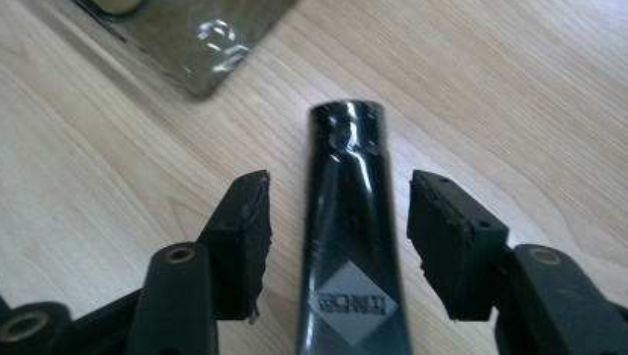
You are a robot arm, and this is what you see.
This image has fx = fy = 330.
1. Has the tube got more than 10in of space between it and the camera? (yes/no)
No
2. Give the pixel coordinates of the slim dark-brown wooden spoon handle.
No slim dark-brown wooden spoon handle in view, so I can't say.
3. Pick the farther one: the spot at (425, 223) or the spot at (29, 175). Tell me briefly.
The spot at (29, 175), I'd say.
